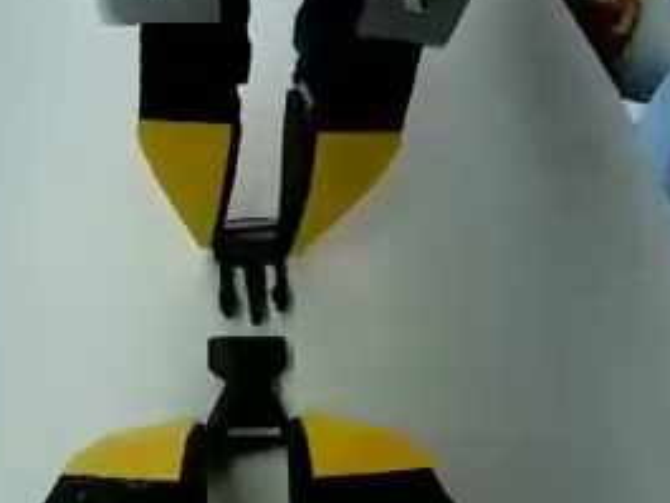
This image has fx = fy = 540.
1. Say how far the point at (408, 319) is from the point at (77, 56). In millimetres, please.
160 mm.
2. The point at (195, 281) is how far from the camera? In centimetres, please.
14.7 cm.
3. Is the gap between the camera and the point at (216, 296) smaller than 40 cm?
Yes.
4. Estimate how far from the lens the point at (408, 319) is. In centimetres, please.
15.1 cm.
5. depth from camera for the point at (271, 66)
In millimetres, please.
194 mm.
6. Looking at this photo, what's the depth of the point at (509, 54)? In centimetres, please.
21.8 cm.
